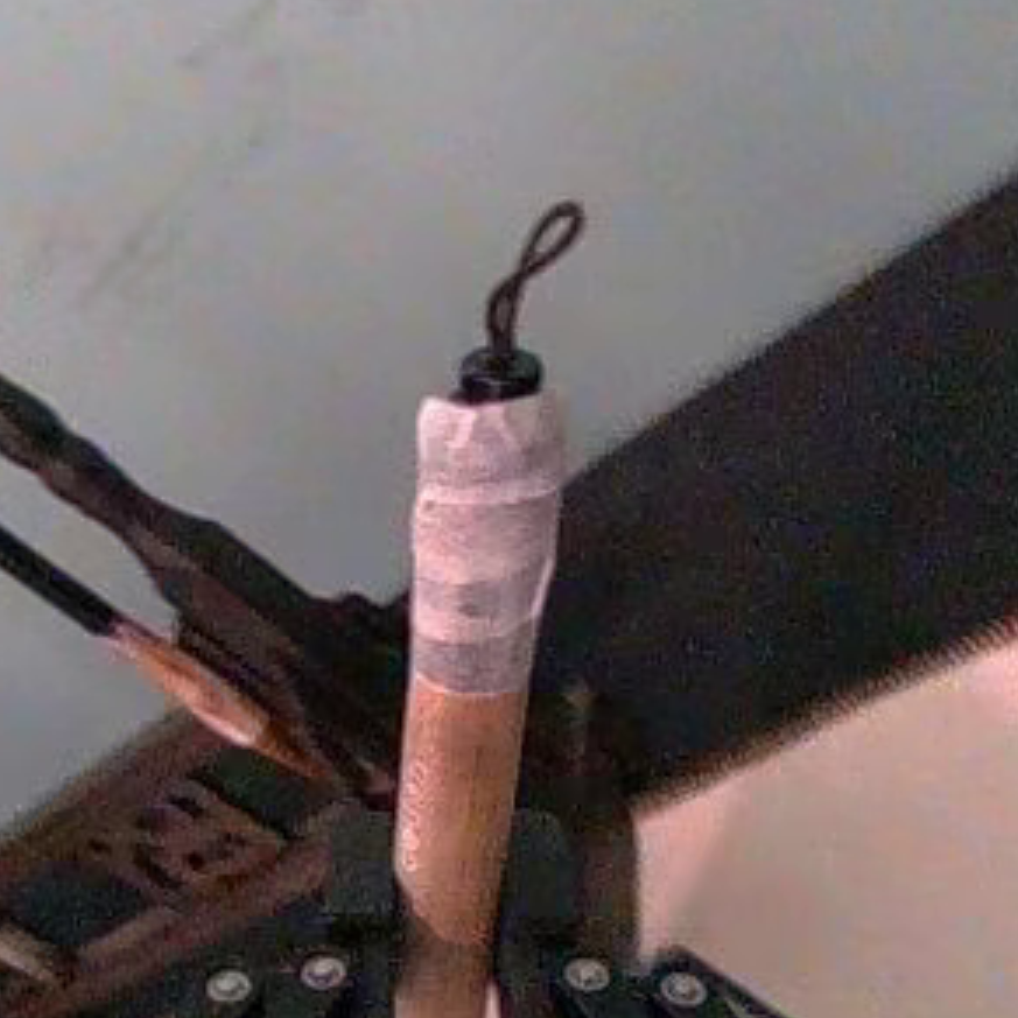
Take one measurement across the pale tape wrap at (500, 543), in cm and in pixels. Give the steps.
True span ≈ 1.3 cm
Opposite edges: (413, 540), (553, 545)
Span in the image = sqrt((553 - 413)^2 + (545 - 540)^2) = 140 px
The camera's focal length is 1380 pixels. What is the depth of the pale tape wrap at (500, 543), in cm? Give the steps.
Distance = focal length * true span / span in the image = 1380 * 1.3 / 140 = 12.8 cm
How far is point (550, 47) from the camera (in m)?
0.38
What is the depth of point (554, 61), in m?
0.38
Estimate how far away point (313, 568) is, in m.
0.52
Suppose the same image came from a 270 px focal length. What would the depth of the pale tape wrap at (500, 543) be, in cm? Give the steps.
Distance = focal length * true span / span in the image = 270 * 1.3 / 140 = 2.5 cm
